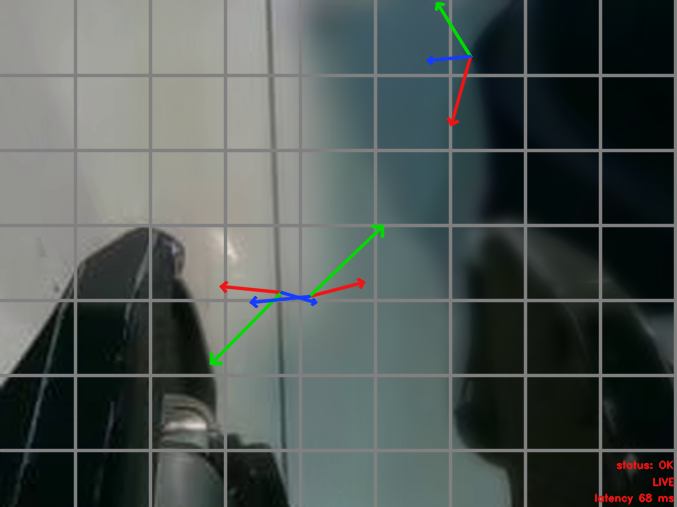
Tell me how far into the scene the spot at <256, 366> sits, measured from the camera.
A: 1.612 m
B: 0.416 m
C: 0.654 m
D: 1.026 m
C
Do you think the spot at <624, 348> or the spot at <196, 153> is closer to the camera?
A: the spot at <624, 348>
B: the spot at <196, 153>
A
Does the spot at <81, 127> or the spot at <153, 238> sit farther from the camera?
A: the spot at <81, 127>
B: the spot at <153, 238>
A
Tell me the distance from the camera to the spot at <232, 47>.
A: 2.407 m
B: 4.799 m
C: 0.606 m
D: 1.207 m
C
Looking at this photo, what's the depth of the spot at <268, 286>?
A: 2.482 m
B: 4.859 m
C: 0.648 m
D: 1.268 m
C
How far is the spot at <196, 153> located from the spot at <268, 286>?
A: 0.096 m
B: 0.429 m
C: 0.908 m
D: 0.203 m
A
